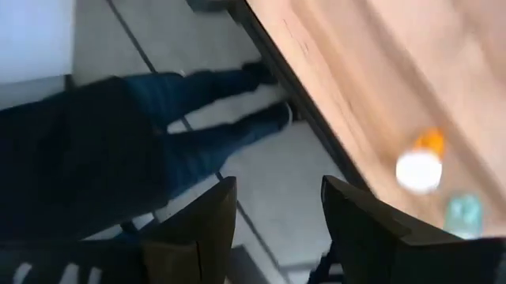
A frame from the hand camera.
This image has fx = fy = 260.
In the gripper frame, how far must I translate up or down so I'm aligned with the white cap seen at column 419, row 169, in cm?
Down by 2.4 centimetres
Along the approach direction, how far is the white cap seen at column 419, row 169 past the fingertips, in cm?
6.3 centimetres
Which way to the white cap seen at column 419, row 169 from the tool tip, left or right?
Right
